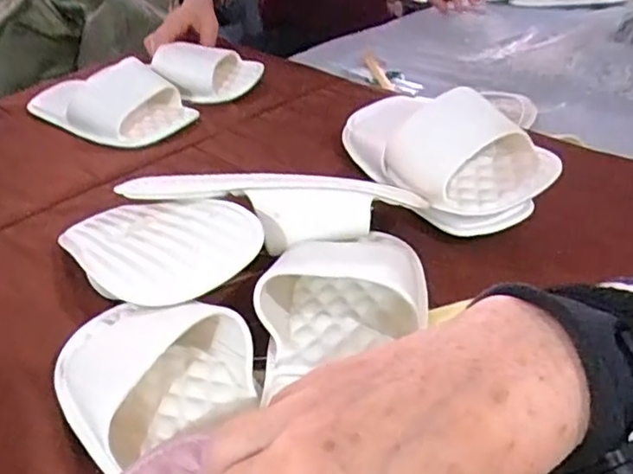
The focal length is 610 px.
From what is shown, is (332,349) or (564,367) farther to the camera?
(332,349)

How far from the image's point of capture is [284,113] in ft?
2.321

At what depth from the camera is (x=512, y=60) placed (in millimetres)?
1044

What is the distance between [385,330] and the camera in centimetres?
37.3

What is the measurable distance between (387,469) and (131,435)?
206 mm

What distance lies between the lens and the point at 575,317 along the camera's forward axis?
7.99 inches

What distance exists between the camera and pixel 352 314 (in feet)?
1.274

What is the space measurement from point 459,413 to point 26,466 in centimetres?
27.3

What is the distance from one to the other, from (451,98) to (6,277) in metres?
0.397

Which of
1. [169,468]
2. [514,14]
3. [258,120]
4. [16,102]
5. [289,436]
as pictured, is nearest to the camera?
[289,436]

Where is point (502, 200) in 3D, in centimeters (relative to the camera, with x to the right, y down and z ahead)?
(13.6, -2.7, 44.6)

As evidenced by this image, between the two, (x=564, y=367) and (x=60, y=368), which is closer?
(x=564, y=367)

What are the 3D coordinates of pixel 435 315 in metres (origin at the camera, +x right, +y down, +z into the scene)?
(0.078, 0.051, 0.400)

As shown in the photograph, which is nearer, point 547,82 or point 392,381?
point 392,381

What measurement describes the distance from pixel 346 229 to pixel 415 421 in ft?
0.858

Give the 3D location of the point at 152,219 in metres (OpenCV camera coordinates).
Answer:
(-0.124, -0.013, 0.462)

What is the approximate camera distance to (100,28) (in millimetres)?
1815

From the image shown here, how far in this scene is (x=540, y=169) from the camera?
17.76 inches

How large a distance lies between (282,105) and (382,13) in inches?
33.36

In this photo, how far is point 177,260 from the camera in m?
0.392

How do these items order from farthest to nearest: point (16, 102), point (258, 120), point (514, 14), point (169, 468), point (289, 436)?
1. point (514, 14)
2. point (16, 102)
3. point (258, 120)
4. point (169, 468)
5. point (289, 436)

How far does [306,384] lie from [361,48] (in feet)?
3.370

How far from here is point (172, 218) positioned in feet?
1.457
